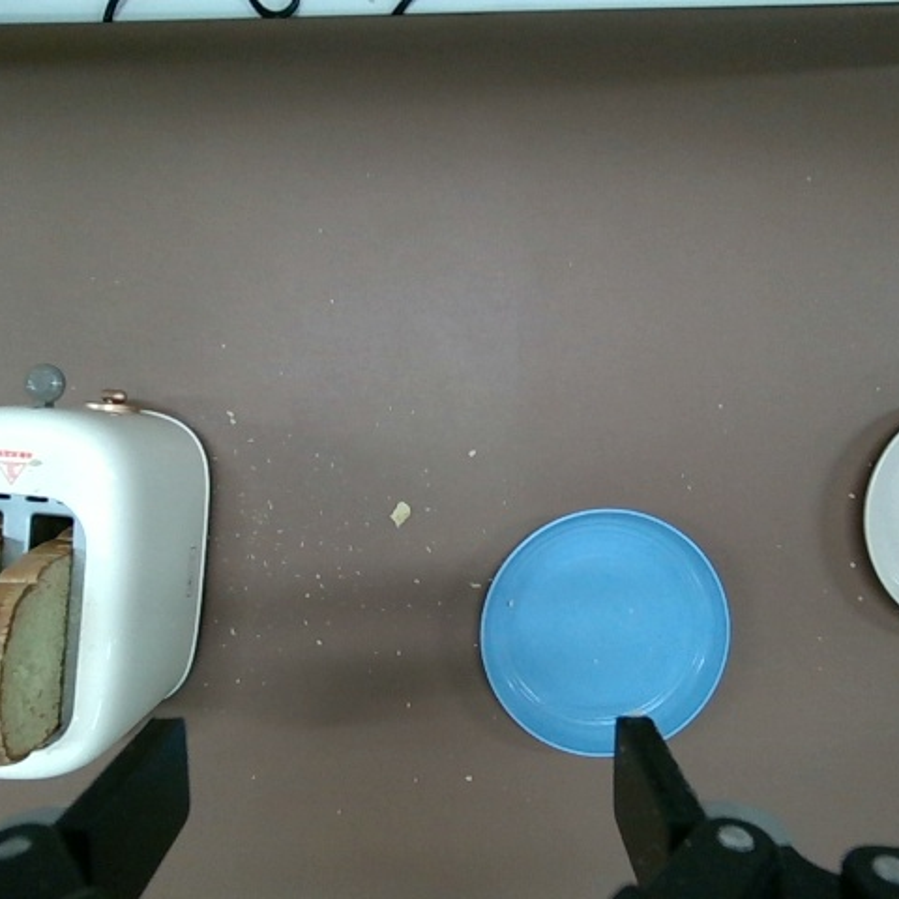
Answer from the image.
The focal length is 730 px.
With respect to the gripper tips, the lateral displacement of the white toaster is 181 mm to the left.
